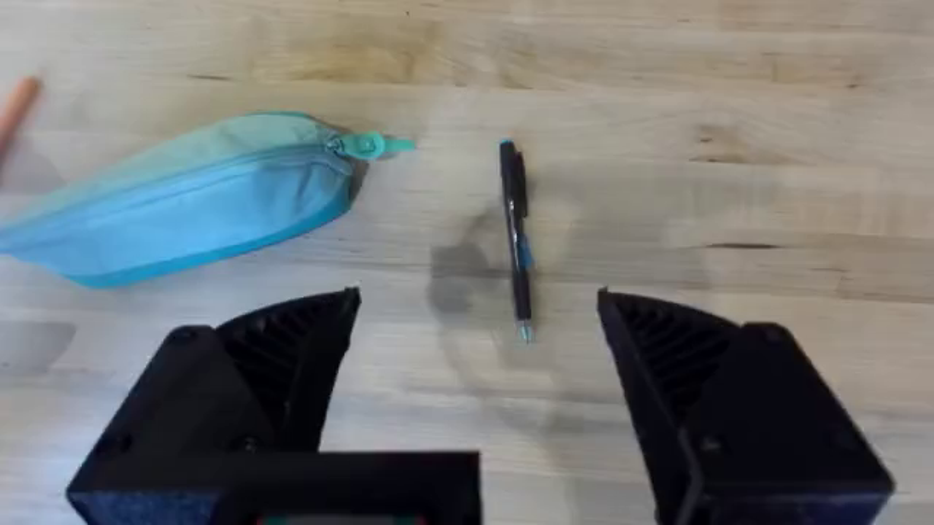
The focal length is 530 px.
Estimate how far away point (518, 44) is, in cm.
38.1
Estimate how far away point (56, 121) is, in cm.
40.7
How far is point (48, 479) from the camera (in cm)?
42.8
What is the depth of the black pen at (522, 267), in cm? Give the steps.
Physical span ≈ 14.6 cm
Endpoints: (509, 140), (530, 340)
Span in the image = √((530 - 509)² + (340 - 140)²) = 201 px
Distance = focal length × physical span / span in the image = 530 × 14.6 / 201 = 38.5 cm
